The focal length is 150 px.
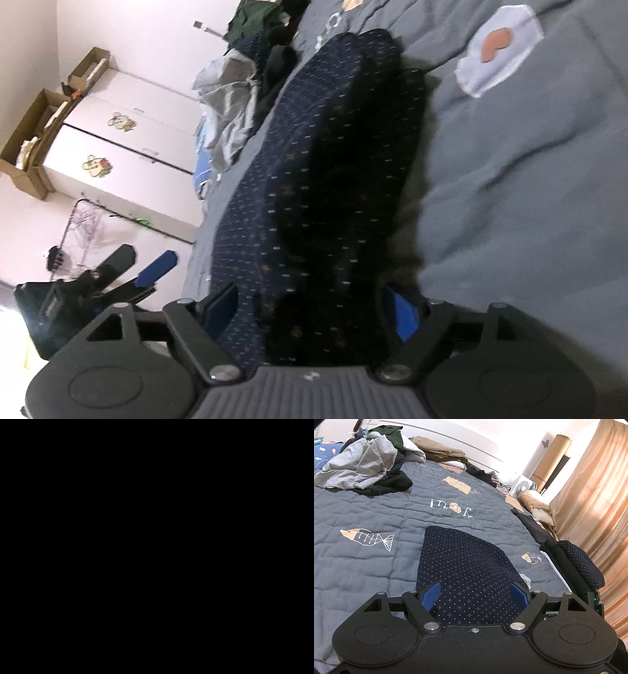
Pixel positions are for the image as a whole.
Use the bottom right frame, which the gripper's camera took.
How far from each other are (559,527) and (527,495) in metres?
0.560

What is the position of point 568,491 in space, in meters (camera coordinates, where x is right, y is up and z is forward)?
(1.103, 0.671, 1.378)

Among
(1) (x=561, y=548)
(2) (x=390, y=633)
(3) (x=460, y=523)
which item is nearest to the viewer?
(2) (x=390, y=633)

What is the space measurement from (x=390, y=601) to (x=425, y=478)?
792mm

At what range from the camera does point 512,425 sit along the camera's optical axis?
1.374 m

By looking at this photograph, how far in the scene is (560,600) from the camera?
82 mm

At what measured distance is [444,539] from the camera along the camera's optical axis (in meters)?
0.319

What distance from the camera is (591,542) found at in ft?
3.836

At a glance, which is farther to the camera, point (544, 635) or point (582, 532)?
point (582, 532)

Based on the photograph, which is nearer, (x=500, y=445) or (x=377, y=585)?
(x=377, y=585)

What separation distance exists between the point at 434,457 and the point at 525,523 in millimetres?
1029

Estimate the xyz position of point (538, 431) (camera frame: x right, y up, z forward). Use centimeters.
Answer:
(94.0, 173.6, 149.9)

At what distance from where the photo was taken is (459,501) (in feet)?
2.051

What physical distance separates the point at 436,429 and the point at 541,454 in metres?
1.616

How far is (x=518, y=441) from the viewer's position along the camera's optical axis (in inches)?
61.36

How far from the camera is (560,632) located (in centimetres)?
5.0

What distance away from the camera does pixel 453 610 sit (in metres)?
0.180
